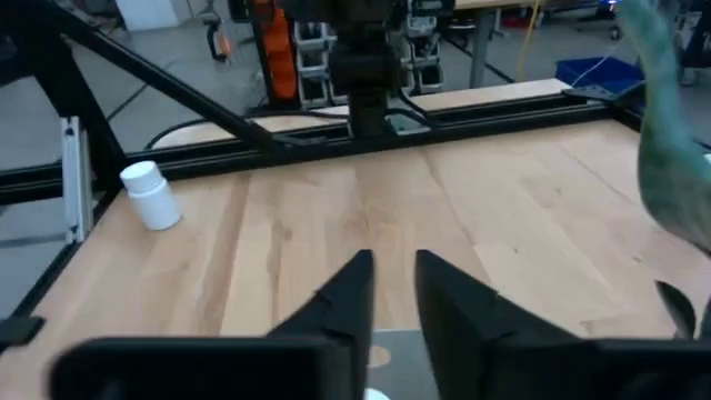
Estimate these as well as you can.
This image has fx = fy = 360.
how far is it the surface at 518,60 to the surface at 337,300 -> 368.7 centimeters
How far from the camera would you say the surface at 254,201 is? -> 44.1 centimeters
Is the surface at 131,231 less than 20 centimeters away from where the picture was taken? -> No
